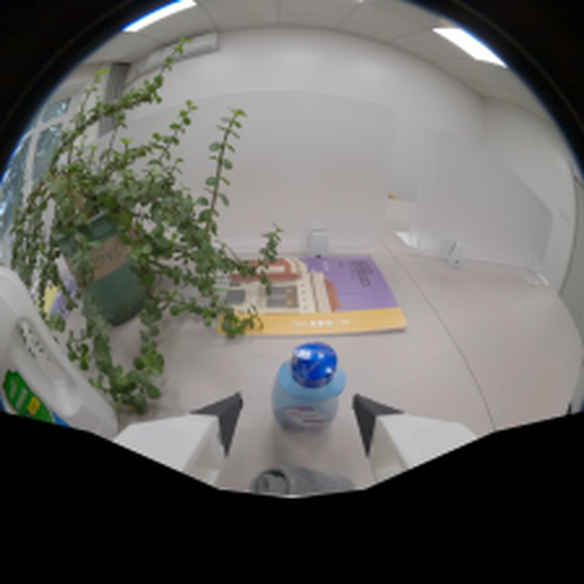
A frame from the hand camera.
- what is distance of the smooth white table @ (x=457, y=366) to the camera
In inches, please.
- 9.2 in
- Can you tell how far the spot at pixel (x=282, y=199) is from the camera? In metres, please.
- 0.370 m
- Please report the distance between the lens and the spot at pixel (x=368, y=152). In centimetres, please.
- 32.2 cm
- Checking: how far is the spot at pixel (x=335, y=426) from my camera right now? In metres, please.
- 0.190 m
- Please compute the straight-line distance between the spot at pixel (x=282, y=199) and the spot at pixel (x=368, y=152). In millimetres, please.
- 176 mm
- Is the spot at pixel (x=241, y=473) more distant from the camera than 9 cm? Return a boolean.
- true
